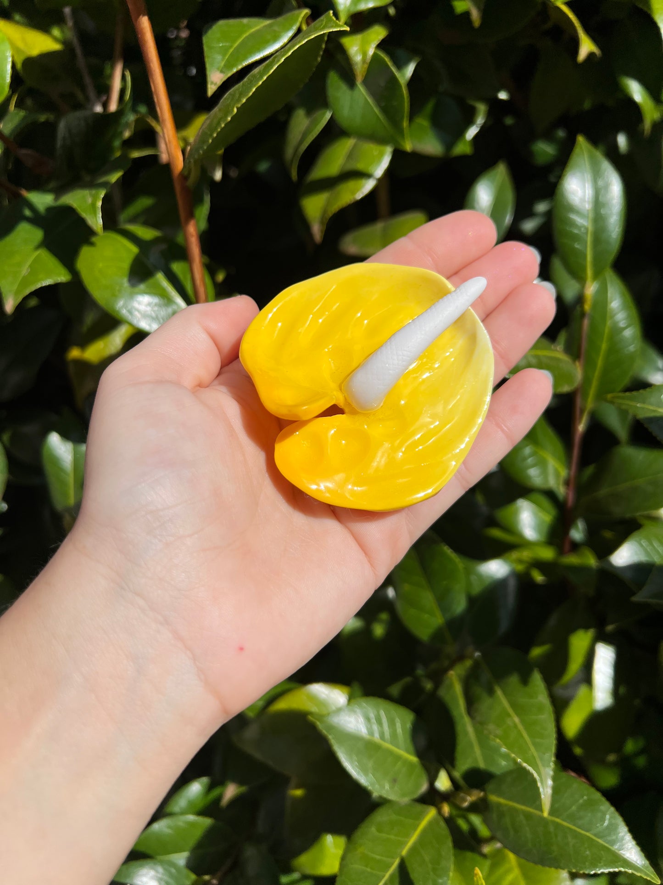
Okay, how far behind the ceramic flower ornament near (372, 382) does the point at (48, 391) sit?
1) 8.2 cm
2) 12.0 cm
2

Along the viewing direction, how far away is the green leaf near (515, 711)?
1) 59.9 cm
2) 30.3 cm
2

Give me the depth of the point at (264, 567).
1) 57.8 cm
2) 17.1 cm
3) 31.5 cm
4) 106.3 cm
3

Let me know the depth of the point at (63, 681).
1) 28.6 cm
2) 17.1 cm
1

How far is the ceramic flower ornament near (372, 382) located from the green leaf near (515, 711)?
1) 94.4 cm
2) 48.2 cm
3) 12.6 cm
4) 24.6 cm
3

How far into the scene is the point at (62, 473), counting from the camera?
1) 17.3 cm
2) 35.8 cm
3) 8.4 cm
2

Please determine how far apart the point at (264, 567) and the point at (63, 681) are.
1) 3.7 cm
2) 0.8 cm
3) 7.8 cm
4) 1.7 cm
3

